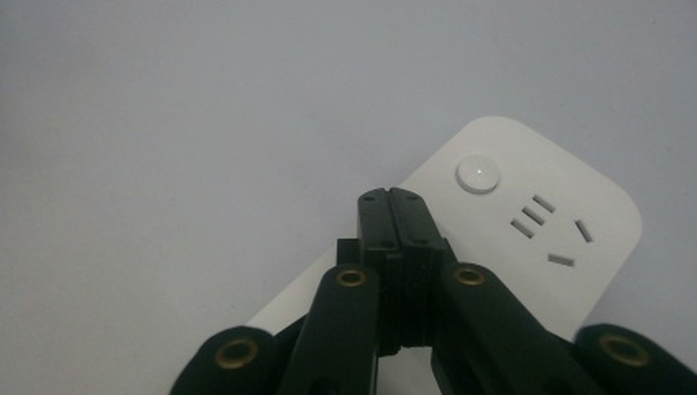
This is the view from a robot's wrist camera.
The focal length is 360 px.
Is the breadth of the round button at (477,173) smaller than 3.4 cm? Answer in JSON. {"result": true}
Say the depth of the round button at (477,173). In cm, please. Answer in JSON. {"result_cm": 12.2}
